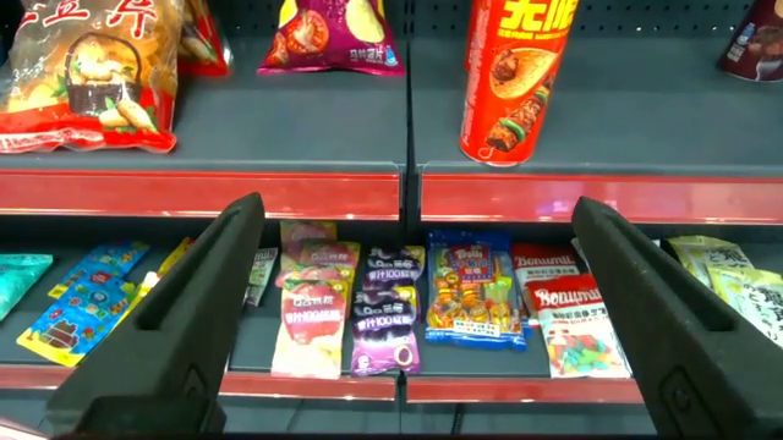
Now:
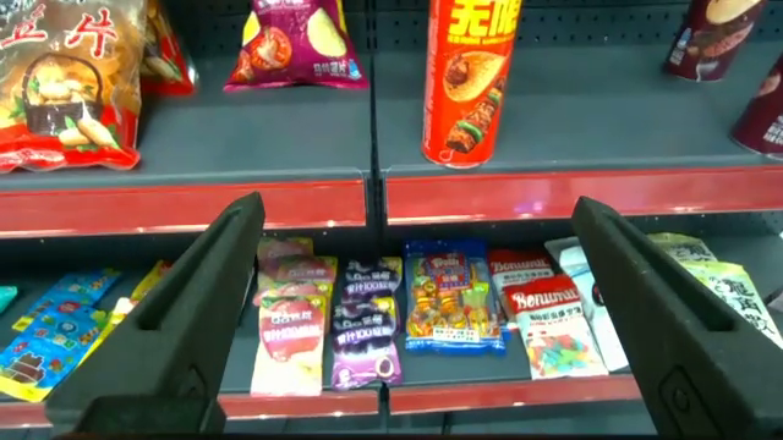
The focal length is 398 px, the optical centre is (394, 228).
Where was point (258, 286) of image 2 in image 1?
[281, 268]
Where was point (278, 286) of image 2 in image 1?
[301, 269]
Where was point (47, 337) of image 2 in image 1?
[80, 306]
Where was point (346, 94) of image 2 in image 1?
[382, 82]
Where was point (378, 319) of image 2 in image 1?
[399, 308]
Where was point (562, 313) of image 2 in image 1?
[586, 313]
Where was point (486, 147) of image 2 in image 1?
[527, 146]
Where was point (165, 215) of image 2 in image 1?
[200, 201]
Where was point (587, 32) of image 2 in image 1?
[637, 23]
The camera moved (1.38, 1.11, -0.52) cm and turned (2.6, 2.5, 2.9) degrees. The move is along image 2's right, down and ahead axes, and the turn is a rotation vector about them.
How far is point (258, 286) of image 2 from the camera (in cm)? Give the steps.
In image 1: (281, 268)
Lens distortion: small
Without the rotation = (281, 268) rotated by (-2.6, -2.5, -2.9) degrees = (264, 293)
Disparity in y = 293 − 286 = 7 px, too small to triangulate
Estimated depth ≈ 73.3 cm
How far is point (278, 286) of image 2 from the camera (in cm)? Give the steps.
In image 1: (301, 269)
Lens distortion: small
Without the rotation = (301, 269) rotated by (-2.6, -2.5, -2.9) degrees = (285, 293)
Disparity in x = 285 − 278 = 7 px, too small to triangulate
Estimated depth ≈ 71.9 cm
